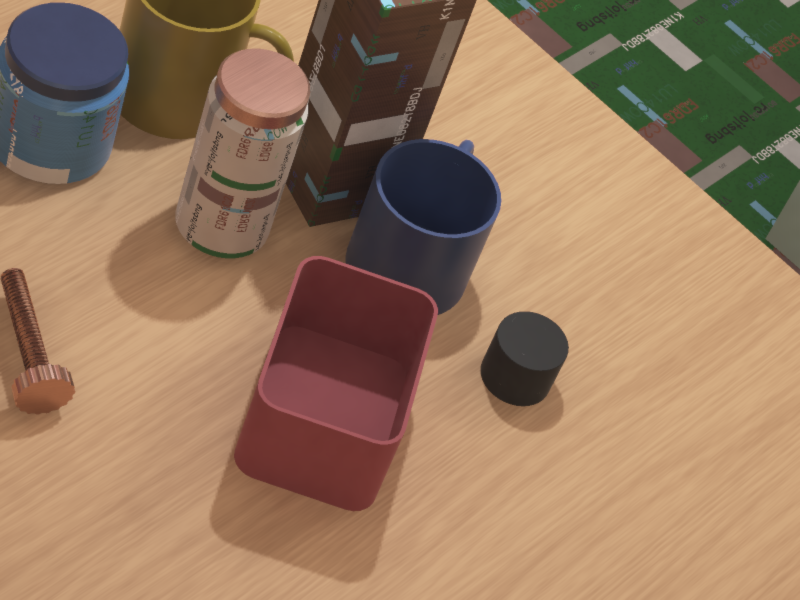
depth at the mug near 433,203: 1.59 m
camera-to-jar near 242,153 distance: 1.46 m
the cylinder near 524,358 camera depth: 1.50 m
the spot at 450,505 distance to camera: 1.47 m
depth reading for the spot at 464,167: 1.55 m
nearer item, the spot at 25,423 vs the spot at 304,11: the spot at 25,423
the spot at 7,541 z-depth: 1.36 m
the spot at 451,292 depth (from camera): 1.55 m
